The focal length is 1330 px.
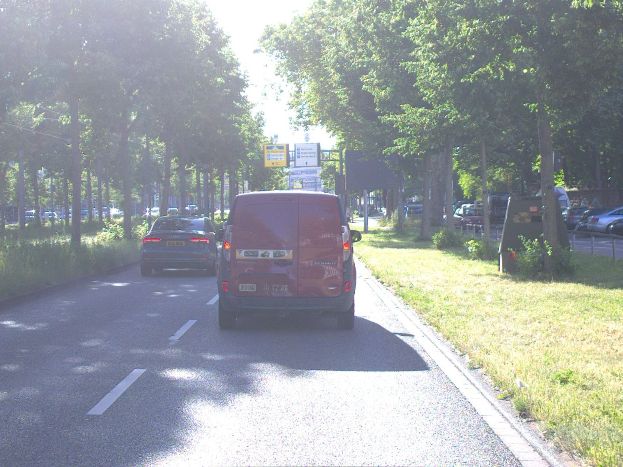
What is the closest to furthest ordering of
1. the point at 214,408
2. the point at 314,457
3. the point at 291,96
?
1. the point at 314,457
2. the point at 214,408
3. the point at 291,96

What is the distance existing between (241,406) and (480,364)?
357cm

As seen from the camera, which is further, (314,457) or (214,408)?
(214,408)

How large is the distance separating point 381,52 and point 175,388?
116 feet

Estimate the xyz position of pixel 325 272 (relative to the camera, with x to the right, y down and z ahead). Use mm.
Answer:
(164, 469, 16039)

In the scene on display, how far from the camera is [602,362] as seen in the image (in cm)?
1302

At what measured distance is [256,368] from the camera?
42.9 feet

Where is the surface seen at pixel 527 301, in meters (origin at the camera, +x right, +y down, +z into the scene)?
(3.42, 1.07, 21.10)

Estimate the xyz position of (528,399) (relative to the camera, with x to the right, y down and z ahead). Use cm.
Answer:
(169, 128, 1038)

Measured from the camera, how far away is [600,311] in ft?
61.9

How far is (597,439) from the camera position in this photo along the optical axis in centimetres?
845

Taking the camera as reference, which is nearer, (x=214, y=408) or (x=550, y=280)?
(x=214, y=408)

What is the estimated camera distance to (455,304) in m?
20.6

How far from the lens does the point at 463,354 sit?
14390 millimetres

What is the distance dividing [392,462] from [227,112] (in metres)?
45.7

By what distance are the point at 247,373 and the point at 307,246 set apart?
344cm

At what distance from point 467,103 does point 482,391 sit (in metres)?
23.2

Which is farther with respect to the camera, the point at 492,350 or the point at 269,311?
the point at 269,311

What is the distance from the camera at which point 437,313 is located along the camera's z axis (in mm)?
19566

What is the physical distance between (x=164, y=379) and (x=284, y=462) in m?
4.26

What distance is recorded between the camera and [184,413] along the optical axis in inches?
399

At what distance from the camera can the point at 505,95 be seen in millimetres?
34179

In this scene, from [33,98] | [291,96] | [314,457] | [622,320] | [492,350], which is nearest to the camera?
[314,457]
